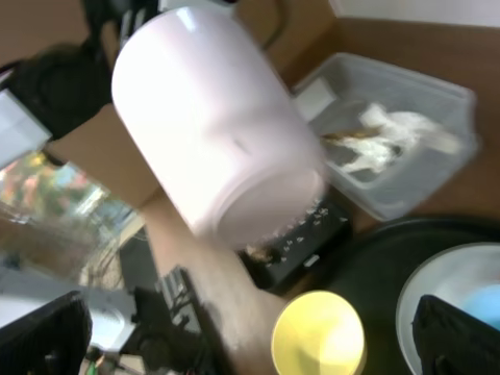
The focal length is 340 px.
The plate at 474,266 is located 40.1 cm from the end effector's fingertips.
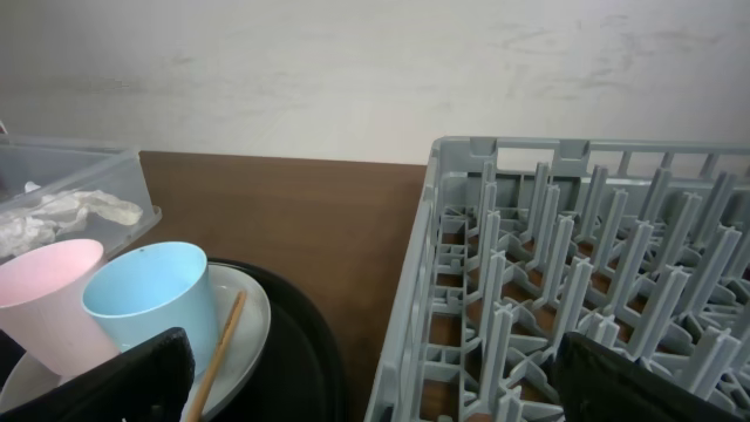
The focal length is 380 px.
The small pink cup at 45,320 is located 26.5 cm from the end effector's fingertips.
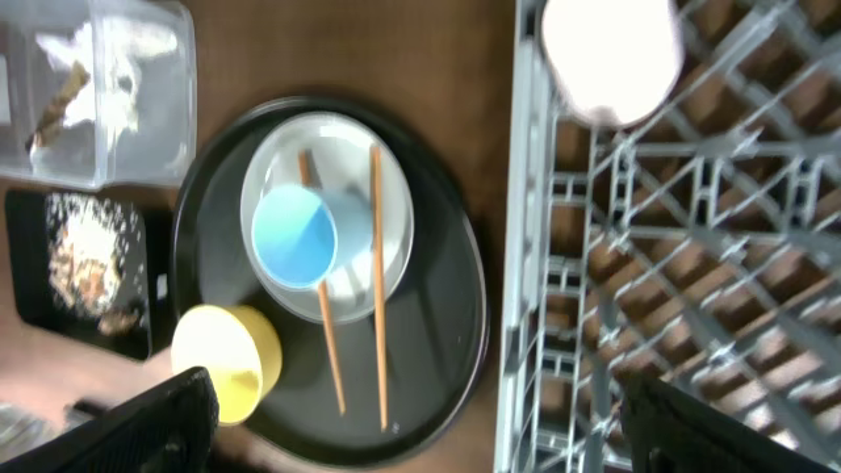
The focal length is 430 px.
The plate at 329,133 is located 32.8 cm from the end effector's fingertips.
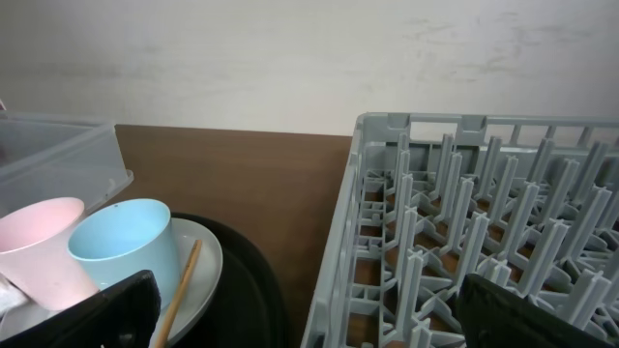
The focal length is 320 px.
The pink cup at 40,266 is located 26.6 cm from the end effector's fingertips.
